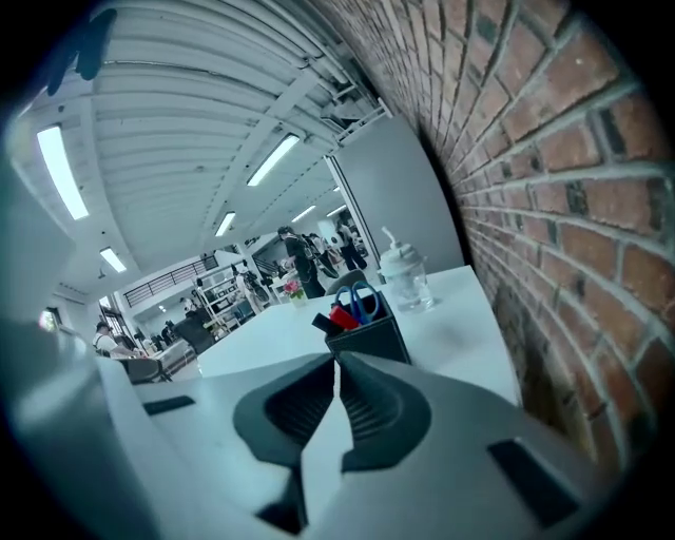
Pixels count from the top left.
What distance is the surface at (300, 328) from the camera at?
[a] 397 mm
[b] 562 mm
[b]

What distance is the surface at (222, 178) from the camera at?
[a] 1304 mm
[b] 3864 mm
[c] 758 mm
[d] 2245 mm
[d]

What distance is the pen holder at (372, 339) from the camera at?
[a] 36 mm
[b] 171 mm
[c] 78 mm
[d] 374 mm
[b]

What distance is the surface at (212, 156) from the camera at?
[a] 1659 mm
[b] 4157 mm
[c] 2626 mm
[a]

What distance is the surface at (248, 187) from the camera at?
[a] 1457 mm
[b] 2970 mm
[b]

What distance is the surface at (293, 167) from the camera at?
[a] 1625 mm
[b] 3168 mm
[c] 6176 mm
[b]

